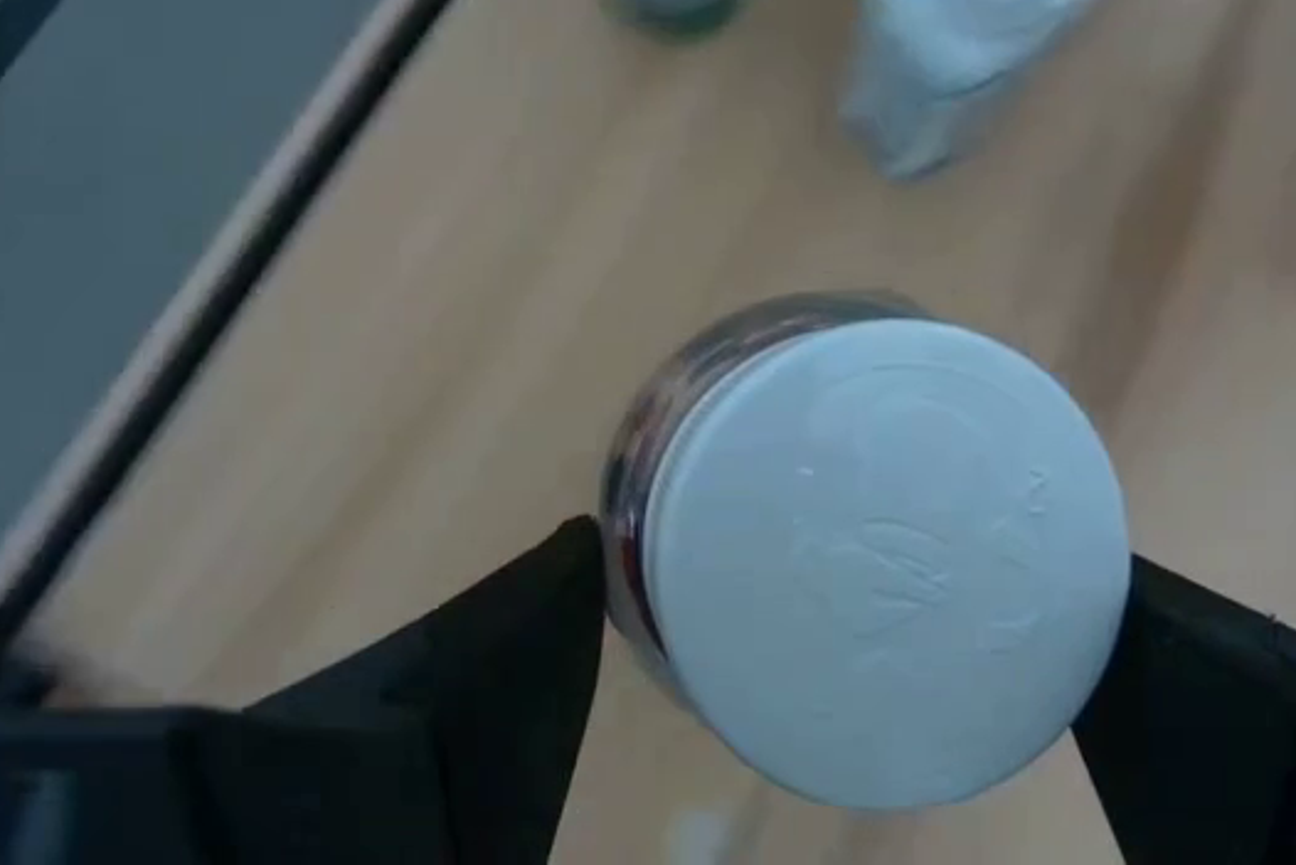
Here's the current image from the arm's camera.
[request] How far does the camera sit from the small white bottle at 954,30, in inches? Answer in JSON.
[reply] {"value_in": 7}
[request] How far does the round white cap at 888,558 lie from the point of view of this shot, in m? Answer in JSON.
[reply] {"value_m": 0.08}
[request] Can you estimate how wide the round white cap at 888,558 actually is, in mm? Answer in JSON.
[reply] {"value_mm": 47}
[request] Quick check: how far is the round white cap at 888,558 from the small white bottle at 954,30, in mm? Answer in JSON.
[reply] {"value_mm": 154}
